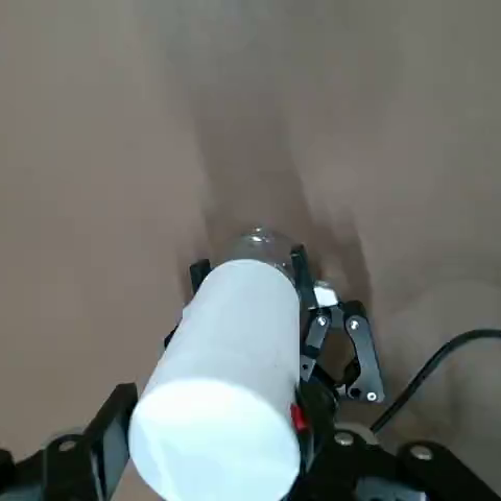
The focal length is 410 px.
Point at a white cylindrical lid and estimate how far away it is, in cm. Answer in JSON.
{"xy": [214, 437], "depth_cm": 12.6}
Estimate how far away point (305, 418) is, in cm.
12.2
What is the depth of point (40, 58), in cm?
27.5
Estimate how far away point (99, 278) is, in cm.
31.9
